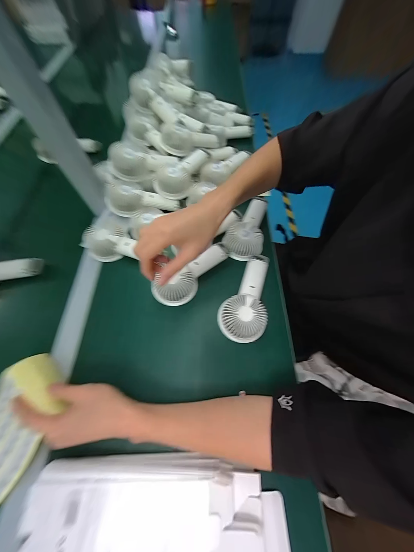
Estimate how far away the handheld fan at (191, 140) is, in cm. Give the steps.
Opposite edges: (160, 132), (219, 147)
Actual size ≈ 17.1 cm
Apparent size = √((219 - 160)² + (147 - 132)²) = 61 px
Focal length ≈ 180 px
Depth = focal length · actual size / apparent size = 180 · 17.1 / 61 = 50.5 cm
